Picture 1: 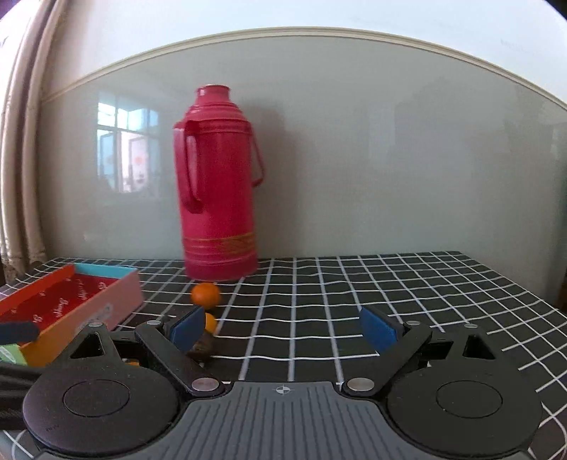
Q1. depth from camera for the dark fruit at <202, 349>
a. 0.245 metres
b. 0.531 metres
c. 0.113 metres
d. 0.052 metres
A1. a

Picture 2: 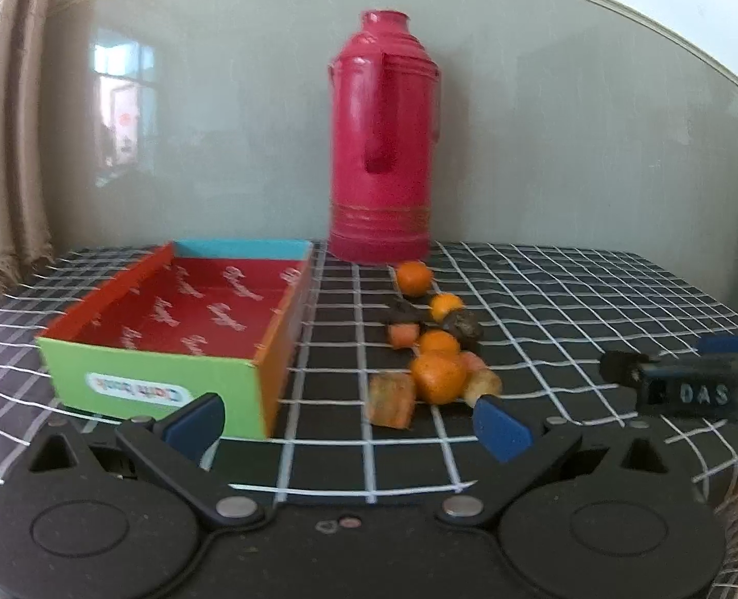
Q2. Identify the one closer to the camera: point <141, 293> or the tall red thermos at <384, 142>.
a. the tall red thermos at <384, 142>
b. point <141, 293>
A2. b

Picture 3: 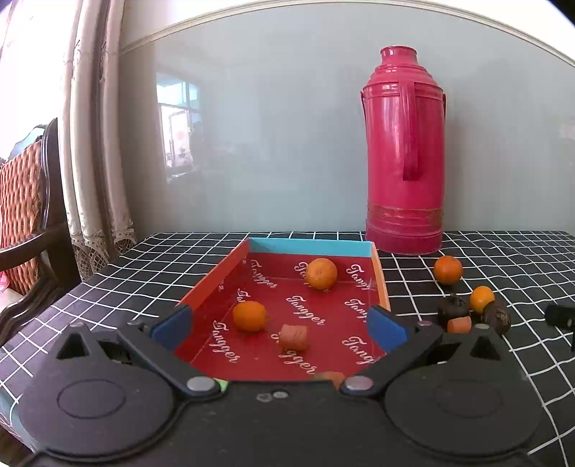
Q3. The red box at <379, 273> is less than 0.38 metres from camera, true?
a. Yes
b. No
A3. a

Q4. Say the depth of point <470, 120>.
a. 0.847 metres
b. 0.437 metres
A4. b

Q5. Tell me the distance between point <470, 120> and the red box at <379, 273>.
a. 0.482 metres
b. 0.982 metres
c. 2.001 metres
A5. a

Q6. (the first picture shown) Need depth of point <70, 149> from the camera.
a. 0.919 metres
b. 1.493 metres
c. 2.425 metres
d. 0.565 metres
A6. d

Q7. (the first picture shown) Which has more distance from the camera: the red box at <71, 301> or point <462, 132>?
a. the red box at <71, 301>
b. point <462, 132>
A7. b

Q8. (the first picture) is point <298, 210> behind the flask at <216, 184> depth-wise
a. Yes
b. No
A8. a

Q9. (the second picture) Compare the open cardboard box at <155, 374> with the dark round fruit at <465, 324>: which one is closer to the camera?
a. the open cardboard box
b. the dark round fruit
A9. a

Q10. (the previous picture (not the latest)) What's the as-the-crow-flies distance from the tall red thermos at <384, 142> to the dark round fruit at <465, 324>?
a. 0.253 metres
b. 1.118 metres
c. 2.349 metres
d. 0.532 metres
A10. a

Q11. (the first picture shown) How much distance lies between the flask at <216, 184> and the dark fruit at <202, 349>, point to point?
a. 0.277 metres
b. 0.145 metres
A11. a

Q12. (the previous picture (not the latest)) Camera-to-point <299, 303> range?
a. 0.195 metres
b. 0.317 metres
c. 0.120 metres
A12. b

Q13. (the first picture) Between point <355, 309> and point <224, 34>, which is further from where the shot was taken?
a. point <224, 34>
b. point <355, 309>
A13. a

